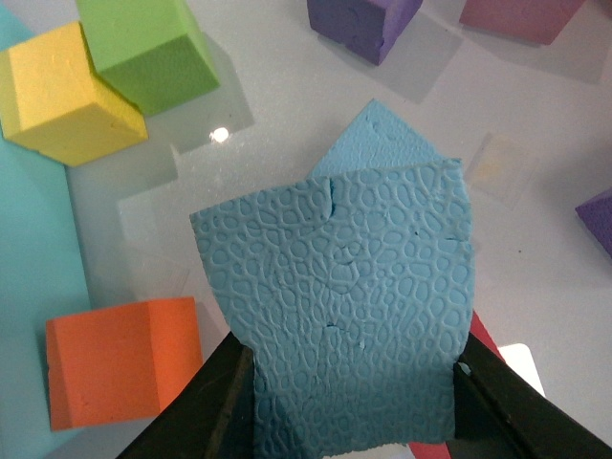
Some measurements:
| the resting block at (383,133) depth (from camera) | 19.6 centimetres |
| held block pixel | (345,287) |
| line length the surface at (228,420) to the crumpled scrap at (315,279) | not found |
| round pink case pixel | no round pink case visible |
